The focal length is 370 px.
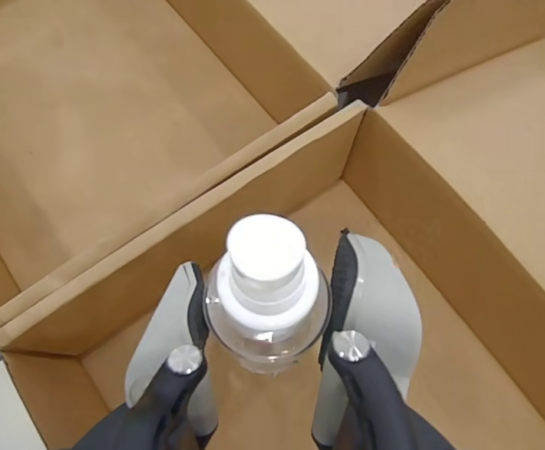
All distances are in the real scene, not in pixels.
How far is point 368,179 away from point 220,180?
9.6 centimetres

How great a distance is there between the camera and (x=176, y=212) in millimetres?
174

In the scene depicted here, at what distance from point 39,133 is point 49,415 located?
19.8cm

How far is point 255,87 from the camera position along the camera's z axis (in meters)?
0.27

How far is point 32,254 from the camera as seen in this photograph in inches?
9.11

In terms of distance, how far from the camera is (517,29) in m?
0.23

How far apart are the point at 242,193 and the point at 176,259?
0.163 feet

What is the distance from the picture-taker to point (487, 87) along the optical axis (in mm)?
222

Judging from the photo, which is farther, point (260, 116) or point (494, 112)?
point (260, 116)

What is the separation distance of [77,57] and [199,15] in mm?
98

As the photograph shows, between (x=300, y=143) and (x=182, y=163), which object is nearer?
(x=300, y=143)

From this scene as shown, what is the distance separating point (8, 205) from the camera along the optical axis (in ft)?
0.80

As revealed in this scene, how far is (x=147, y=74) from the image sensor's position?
0.28 m

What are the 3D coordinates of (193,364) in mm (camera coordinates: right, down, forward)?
(-19, 32, 84)

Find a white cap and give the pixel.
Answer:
(264, 303)

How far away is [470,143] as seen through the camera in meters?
0.20

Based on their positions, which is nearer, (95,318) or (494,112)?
(95,318)

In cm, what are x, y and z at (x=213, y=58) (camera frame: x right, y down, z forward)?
(-4.6, -12.5, 28.9)
